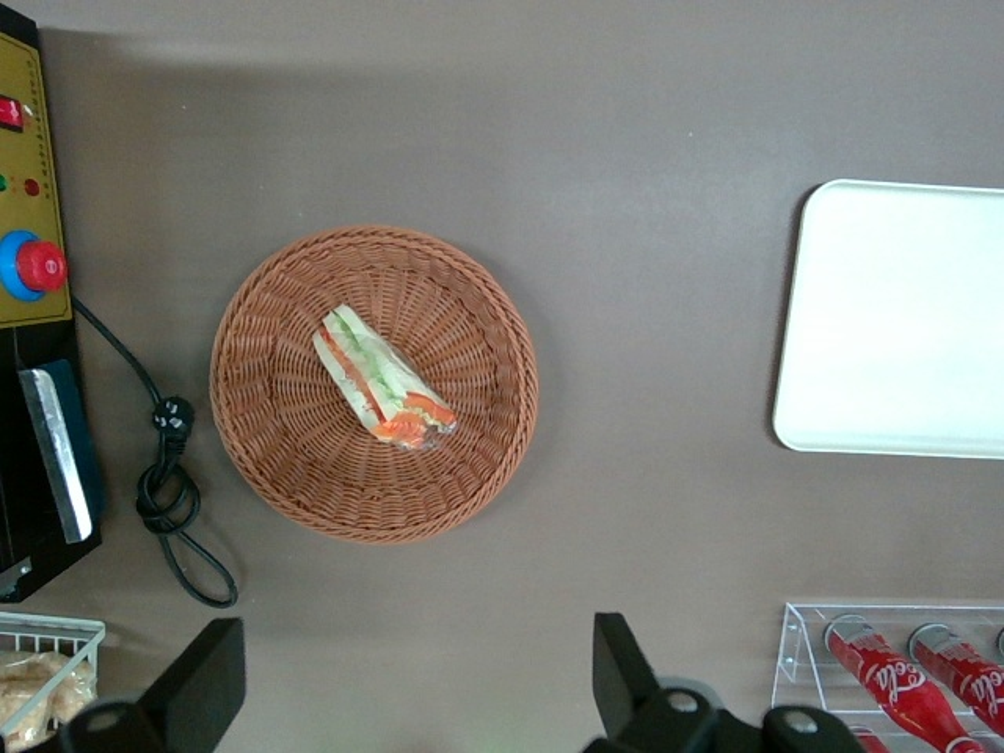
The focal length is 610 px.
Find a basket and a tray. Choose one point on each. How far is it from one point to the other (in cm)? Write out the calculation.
Basket: pixel (300, 471), depth ≈ 58.4 cm
Tray: pixel (894, 314), depth ≈ 60.4 cm
Gap in the image plane ≈ 60.6 cm
Depth gap = 60.4 − 58.4 = 2.0 cm
Total distance = √(gap in the image plane² + depth gap²) = √(60.6² + 2.0²) = 60.6 cm
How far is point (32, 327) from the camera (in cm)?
50.7
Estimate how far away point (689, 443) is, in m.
0.618
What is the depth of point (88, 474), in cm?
54.9
